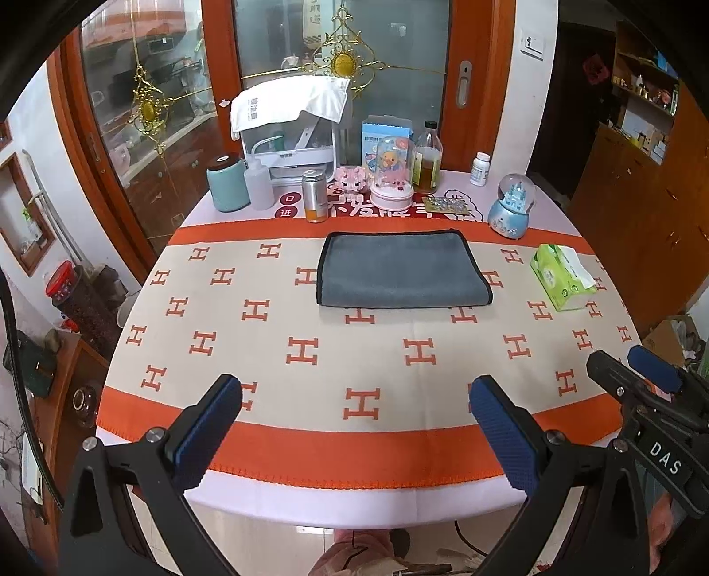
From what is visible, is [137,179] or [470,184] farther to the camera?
[137,179]

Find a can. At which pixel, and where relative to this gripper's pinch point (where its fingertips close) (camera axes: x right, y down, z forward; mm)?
(313, 195), offset (-81, -253, 407)

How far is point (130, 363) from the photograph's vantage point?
0.368 m

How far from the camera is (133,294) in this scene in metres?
1.236

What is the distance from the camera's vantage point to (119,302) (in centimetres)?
117.7

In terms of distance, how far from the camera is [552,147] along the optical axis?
2169mm

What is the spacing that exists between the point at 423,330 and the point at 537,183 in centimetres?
310.4

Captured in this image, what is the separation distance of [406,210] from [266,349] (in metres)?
0.448

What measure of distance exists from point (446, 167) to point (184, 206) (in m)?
1.049

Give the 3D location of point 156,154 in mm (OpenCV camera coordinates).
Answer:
(-758, -562, 737)

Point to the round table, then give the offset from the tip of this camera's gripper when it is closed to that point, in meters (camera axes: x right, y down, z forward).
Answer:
[354, 355], offset (0.003, 0.045, 0.262)

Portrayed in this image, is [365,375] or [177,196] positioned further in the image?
[177,196]

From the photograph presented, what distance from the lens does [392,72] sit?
1.879 feet

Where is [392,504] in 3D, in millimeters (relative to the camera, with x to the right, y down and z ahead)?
(49, 249, 262)

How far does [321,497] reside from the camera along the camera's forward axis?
0.880 ft

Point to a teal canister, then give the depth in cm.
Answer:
[227, 182], 56.8 cm

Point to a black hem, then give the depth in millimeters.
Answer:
(319, 272), 457 millimeters

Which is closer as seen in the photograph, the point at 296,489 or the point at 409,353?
the point at 296,489

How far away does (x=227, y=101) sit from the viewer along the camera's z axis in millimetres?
587

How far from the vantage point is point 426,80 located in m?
0.585

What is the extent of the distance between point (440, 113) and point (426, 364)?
749 mm
